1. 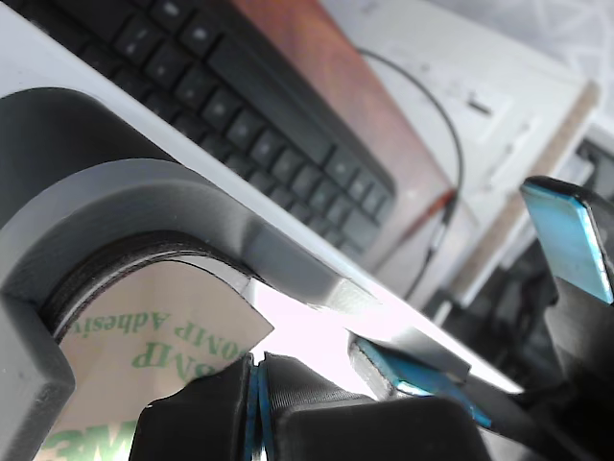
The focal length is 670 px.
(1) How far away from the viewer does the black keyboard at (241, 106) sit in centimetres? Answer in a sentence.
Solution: From the lens, the black keyboard at (241, 106) is about 53.5 centimeters away.
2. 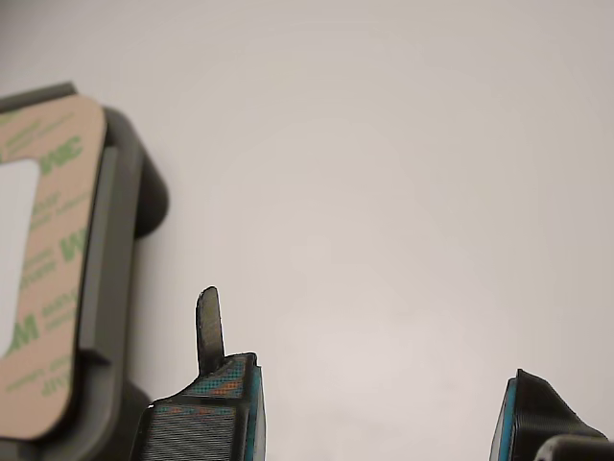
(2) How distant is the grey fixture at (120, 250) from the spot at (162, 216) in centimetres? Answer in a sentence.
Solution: The distance separating the spot at (162, 216) and the grey fixture at (120, 250) is roughly 6.9 centimeters.
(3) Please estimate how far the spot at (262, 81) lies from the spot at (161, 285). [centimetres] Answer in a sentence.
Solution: distance from the spot at (262, 81) to the spot at (161, 285) is roughly 12.4 centimeters
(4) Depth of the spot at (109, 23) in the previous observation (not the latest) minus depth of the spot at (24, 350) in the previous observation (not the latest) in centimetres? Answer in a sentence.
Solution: Compared with the spot at (24, 350) in the previous observation (not the latest), the spot at (109, 23) in the previous observation (not the latest) is farther from the lens by 32.5 centimeters.
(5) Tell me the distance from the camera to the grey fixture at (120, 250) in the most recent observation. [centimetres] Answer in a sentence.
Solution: The camera sees the grey fixture at (120, 250) in the most recent observation at a depth of 26.1 centimeters.
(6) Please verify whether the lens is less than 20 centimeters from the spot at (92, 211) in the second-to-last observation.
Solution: Yep.
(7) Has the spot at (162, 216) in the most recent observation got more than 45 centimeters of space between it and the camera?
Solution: Nope.
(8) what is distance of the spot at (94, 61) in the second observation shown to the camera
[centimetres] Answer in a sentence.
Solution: The photo places the spot at (94, 61) in the second observation shown at a depth of 37.8 centimeters.
